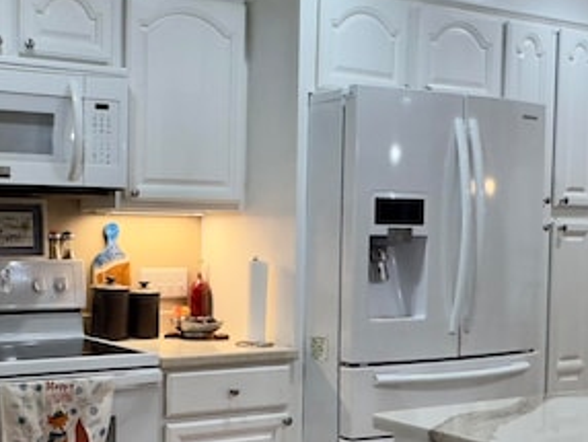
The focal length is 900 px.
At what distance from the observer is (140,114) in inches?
117

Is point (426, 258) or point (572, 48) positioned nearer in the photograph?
point (426, 258)

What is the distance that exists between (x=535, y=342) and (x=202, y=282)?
47.5 inches

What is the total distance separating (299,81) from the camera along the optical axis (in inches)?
119

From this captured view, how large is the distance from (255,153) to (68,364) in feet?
3.57

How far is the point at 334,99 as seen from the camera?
117 inches

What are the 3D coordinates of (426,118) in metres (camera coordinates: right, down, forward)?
(0.42, -0.33, 3.04)

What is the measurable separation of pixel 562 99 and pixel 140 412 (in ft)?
6.97

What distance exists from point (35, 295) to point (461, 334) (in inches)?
56.4

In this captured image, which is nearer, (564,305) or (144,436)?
(144,436)

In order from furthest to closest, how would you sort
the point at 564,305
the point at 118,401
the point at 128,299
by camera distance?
the point at 564,305 → the point at 128,299 → the point at 118,401

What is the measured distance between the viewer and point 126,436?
2.61 metres

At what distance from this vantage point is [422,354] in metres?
3.04

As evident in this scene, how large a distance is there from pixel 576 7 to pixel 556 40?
0.18 m

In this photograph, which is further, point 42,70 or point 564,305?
point 564,305

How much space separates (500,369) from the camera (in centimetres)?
322

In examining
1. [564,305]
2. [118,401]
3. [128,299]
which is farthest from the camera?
[564,305]

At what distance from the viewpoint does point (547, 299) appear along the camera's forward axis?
145 inches

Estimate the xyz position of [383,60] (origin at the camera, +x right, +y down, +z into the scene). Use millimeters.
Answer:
(297, -549, 3242)

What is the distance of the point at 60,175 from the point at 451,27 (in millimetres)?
1552

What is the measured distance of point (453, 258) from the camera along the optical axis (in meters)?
3.10

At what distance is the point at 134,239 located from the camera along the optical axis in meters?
3.29

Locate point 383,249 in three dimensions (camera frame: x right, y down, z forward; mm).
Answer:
(287, 98, 3059)
